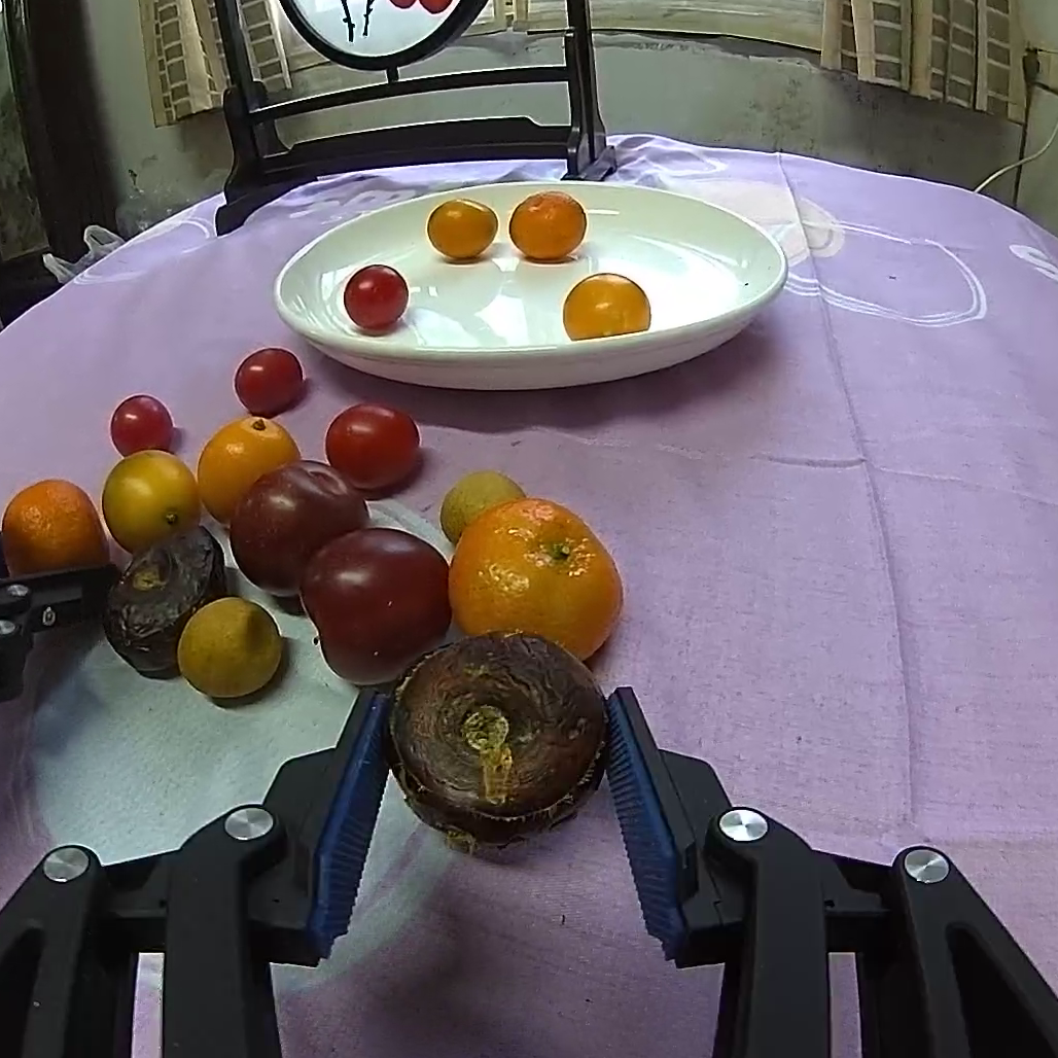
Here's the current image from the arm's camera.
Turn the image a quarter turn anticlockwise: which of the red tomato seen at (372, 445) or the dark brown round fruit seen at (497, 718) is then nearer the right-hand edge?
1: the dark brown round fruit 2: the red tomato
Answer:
1
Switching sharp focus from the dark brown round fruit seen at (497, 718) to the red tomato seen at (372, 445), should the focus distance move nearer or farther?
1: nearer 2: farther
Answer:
2
